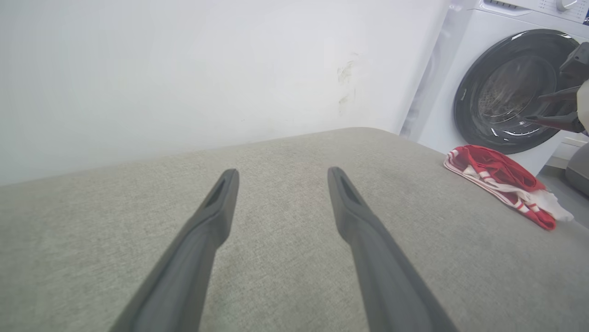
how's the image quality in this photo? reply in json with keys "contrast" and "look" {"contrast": "low", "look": "hazy and washed out"}
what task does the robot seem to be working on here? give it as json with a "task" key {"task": "handling laundry near a washing machine"}
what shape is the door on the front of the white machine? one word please round
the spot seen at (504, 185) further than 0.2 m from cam yes
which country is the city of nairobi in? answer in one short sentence nairobi is in kenya.
